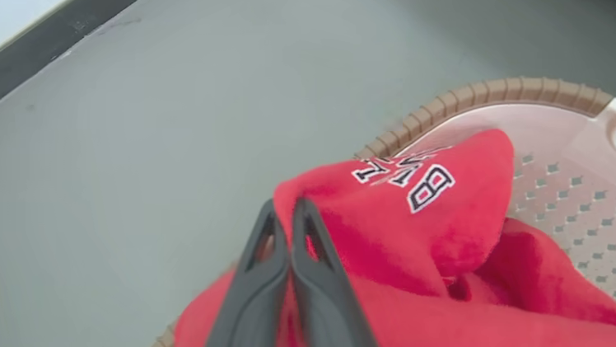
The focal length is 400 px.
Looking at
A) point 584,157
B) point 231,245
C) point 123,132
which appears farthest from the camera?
point 123,132

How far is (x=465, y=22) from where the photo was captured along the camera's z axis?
0.432 m

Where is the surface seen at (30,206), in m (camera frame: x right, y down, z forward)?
(-0.299, 0.036, 0.417)

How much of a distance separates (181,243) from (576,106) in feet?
1.058

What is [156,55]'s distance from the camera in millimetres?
477

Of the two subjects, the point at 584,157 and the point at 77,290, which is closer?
the point at 584,157

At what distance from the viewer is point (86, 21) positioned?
0.498 m

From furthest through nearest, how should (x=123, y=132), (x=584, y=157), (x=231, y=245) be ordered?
(x=123, y=132) → (x=231, y=245) → (x=584, y=157)

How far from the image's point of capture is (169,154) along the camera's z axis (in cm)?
41.7

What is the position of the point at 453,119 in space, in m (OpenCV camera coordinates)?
(0.073, -0.027, 0.205)

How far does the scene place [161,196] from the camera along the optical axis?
39.8 centimetres

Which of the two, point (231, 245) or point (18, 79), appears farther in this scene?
point (18, 79)

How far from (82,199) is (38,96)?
170 millimetres

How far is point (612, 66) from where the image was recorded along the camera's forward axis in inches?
15.12

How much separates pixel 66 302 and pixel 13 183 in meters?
0.164

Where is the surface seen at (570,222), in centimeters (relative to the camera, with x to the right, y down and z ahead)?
(15.1, 2.8, 23.1)

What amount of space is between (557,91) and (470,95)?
0.037 meters

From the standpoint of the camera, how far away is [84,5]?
0.486 metres

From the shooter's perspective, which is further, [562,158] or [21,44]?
[21,44]

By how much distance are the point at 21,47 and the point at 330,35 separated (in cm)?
37.3

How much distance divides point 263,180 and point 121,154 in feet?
0.540

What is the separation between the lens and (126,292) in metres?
0.362

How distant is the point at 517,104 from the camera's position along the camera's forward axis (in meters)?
0.193
